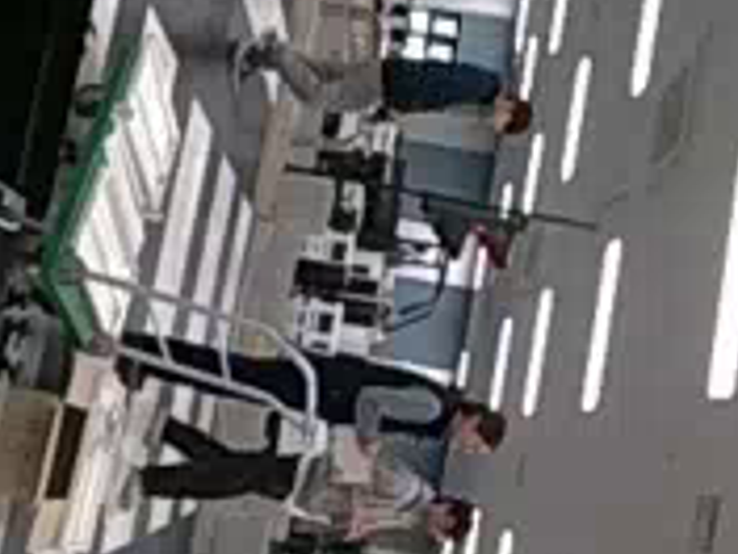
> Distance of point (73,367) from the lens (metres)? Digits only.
2.86
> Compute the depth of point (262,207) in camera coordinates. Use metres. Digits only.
6.76
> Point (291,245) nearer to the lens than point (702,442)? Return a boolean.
False
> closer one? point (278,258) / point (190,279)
point (190,279)
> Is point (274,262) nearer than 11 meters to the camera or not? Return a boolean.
True
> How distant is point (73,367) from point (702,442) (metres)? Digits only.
3.13
